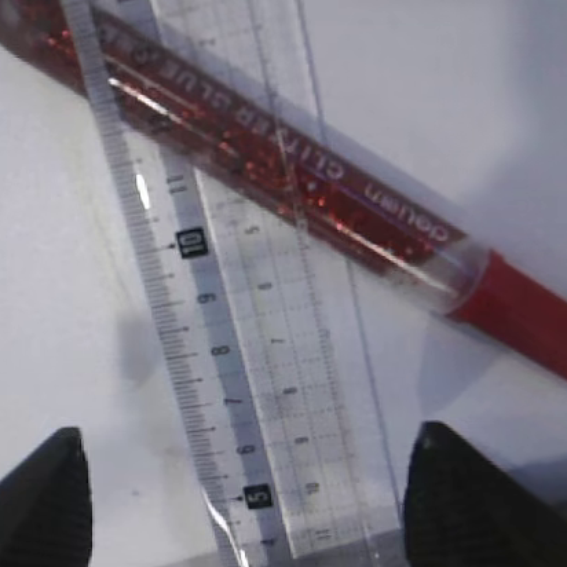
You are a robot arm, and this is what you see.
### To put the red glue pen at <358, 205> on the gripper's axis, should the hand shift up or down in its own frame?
Up

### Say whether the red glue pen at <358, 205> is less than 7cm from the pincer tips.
Yep

